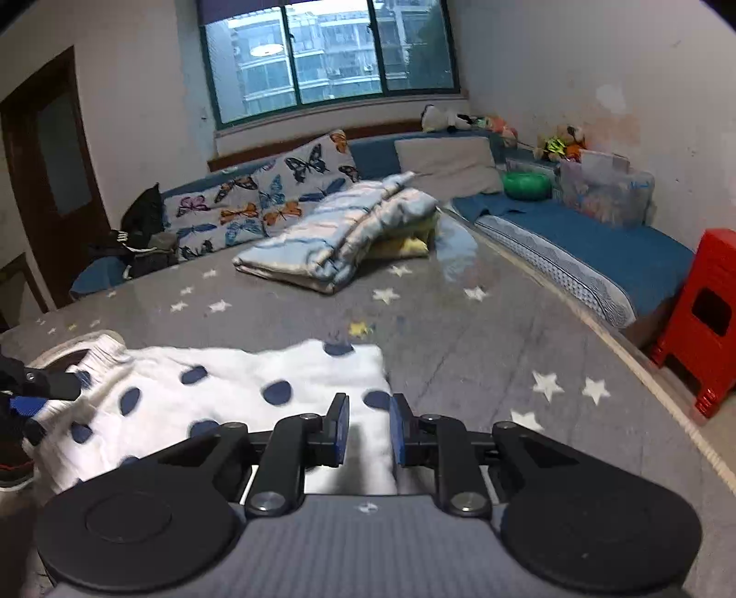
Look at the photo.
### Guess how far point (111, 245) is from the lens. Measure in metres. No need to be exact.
Close to 1.3 m.

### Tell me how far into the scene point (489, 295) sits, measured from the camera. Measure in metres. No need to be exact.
It's 0.3 m away.

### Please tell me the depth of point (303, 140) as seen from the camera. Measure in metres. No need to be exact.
It's roughly 2.1 m from the lens.

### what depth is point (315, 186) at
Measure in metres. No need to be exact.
Point (315, 186) sits about 1.7 m away.

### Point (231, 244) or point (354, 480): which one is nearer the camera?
Point (354, 480) is the nearer one.

